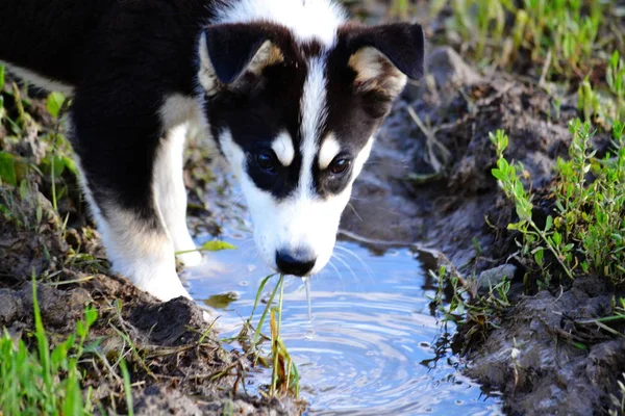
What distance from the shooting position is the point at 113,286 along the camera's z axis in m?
4.32

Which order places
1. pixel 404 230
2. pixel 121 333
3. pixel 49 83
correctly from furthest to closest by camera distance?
1. pixel 404 230
2. pixel 49 83
3. pixel 121 333

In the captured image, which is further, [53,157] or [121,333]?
[53,157]

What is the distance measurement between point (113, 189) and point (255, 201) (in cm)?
80

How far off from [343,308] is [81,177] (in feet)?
4.56

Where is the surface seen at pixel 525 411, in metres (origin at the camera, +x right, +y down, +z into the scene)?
(0.80, 0.76, 3.62)

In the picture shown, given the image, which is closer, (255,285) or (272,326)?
(272,326)

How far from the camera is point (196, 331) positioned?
385 cm

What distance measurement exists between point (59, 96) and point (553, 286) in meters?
2.89

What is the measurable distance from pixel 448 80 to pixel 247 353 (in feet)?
9.82

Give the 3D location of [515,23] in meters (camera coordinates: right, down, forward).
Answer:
(1.50, -1.37, 7.16)

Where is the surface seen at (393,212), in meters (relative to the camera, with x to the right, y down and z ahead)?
(0.48, 0.03, 5.68)

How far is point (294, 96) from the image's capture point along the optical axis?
3920mm

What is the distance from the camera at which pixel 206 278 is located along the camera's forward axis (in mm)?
5078

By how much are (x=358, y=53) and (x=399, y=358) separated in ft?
4.31

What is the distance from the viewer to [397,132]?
6.32m

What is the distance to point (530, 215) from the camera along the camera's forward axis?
3.94m

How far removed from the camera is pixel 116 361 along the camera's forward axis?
11.9 ft

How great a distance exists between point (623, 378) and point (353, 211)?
245 centimetres

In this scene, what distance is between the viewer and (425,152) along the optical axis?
5.93 meters

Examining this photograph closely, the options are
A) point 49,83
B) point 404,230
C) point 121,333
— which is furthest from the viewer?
point 404,230

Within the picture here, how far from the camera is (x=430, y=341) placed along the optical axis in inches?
170

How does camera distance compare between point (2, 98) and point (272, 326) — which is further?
point (2, 98)
